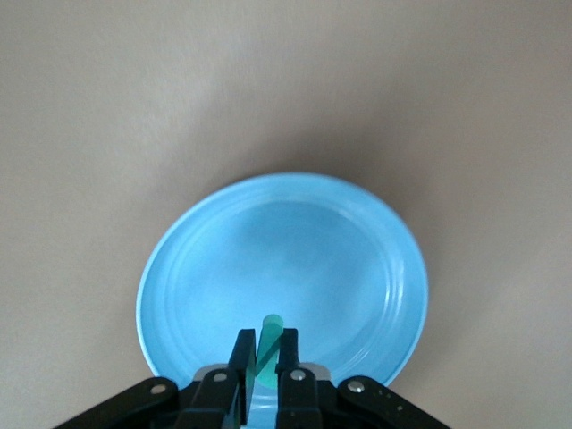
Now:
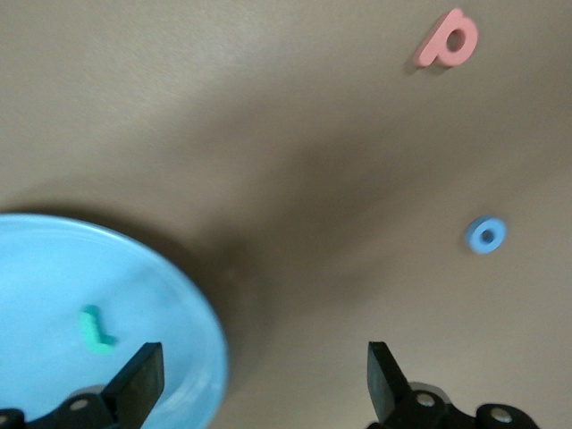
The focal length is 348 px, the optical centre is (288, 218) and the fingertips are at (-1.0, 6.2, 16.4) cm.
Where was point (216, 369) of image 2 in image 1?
[417, 272]
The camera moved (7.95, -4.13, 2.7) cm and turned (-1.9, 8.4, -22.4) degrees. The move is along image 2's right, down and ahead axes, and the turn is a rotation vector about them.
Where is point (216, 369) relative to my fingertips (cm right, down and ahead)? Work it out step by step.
Match in image 1: (417, 272)
Lens distortion: small
Without the rotation = (417, 272) rotated by (1.9, -8.4, 22.4) degrees = (336, 292)
Parallax in x = 336 − 216 = 120 px
Pixels from centre = 336 − 288 = 48 px
Depth = (focal length × move right − pixels from centre × move ahead) ÷ parallax = (348 × 7.95 − 48 × 2.7) ÷ 120 = (2766.6 − 129.6) ÷ 120 = 2637 ÷ 120 = 22.0 cm
Right of the camera = (x − centre x) × depth ÷ focal length = (216 − 288) × 22.0 ÷ 348 = -4.6 cm
Down from the camera = (y − centre y) × depth ÷ focal length = (369 − 218) × 22.0 ÷ 348 = 9.5 cm
From the fingertips = (right, down, depth) − fingertips = (-4.6, 9.5, 22.0) − (-1.0, 6.2, 16.4) = (-3.6, 3.3, 5.6) cm
If I closed now, would that point be between the fingertips? no
